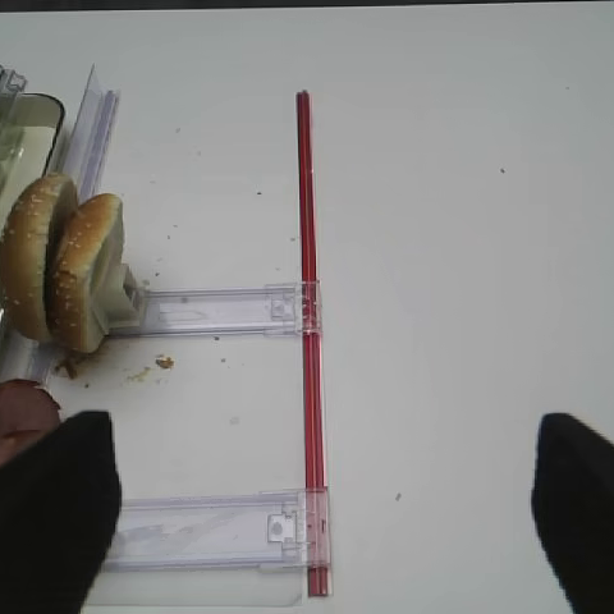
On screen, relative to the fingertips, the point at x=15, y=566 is lower.
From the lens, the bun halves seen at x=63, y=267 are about 282mm away.
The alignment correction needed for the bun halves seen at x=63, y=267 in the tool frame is 117mm to the left and 21mm down.
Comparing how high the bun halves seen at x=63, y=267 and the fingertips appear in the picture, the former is higher.
